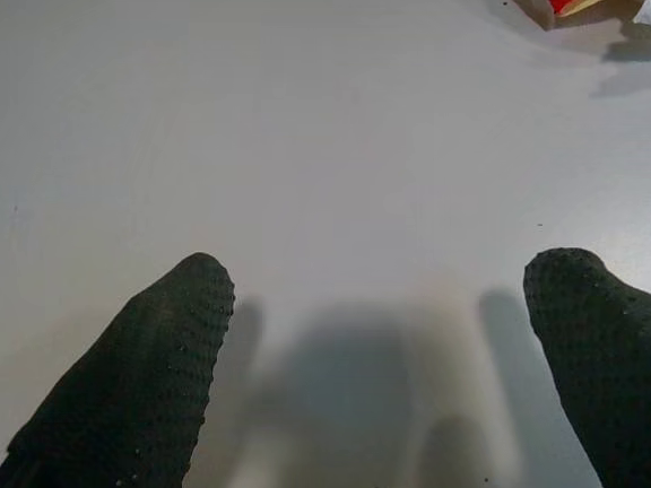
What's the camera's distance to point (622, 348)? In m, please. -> 0.07 m, roughly.
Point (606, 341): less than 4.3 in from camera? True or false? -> True.
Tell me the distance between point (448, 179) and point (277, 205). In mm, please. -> roughly 64 mm
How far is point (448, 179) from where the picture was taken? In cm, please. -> Approximately 17 cm.
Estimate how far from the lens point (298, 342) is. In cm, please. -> Looks like 13 cm.
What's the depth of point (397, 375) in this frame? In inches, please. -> Estimated at 5 in.
